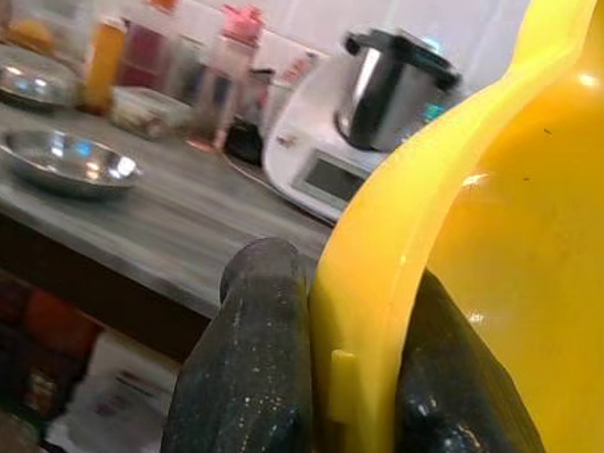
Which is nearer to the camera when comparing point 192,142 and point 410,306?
point 410,306

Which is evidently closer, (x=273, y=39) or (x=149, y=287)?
(x=149, y=287)

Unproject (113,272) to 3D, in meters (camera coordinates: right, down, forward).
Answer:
(-0.171, 0.042, 0.477)

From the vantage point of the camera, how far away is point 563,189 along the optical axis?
0.137m

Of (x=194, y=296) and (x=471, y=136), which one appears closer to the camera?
(x=471, y=136)

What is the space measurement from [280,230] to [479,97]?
654mm

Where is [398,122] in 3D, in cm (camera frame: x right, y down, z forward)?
(15.1, -16.6, 86.9)

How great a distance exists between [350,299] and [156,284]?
42.4cm

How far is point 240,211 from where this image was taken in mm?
735

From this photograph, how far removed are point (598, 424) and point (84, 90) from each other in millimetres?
906

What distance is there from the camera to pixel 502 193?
5.12 inches

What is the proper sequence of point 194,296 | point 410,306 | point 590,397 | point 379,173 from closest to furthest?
point 410,306
point 379,173
point 590,397
point 194,296

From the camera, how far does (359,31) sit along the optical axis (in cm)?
107.2

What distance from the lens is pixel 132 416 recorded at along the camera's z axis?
3.029ft

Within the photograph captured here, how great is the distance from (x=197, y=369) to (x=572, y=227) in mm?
114

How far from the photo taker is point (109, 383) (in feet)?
3.187

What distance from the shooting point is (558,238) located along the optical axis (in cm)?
14.0

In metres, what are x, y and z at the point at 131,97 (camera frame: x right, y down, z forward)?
(-0.284, -0.214, 0.873)

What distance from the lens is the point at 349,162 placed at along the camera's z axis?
0.869m

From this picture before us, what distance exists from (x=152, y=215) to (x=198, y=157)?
1.166ft

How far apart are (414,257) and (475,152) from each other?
0.051ft

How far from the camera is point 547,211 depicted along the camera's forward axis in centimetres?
13.7

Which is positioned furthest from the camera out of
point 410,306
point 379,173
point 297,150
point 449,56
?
point 449,56
